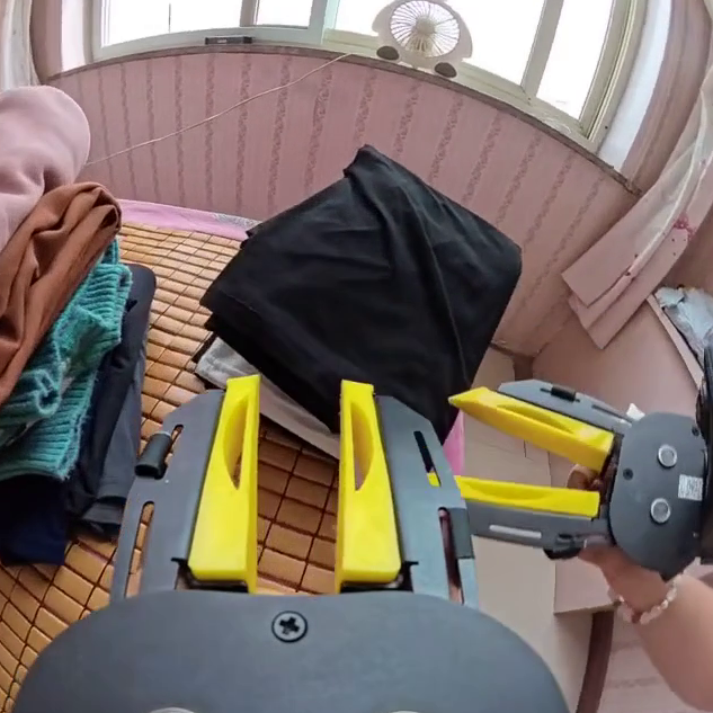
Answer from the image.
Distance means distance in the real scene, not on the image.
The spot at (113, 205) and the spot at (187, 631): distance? Roughly 319 mm in a straight line.
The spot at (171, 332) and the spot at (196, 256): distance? Roughly 201 mm in a straight line.
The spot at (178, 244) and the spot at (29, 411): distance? Roughly 463 mm in a straight line.
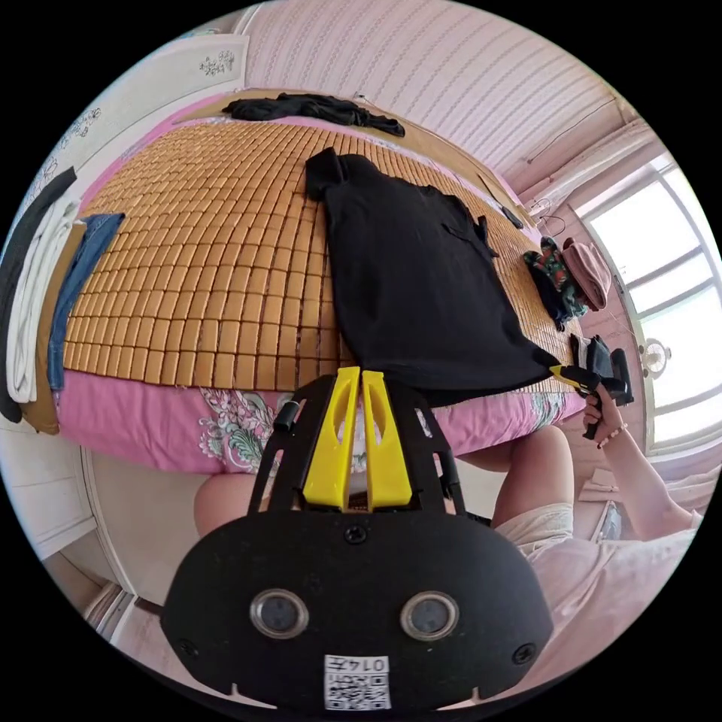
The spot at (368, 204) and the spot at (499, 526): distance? Roughly 986 mm in a straight line.
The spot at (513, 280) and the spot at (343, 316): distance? Roughly 867 mm in a straight line.
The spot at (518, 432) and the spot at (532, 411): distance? Roughly 99 mm in a straight line.
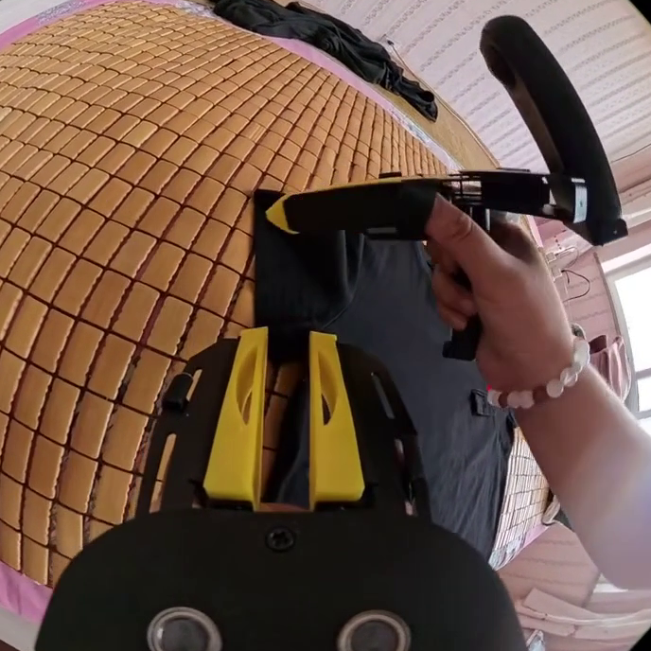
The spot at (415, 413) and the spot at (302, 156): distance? Roughly 473 mm in a straight line.
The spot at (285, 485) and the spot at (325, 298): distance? Roughly 236 mm in a straight line.
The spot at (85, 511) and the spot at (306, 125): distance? Roughly 676 mm in a straight line.
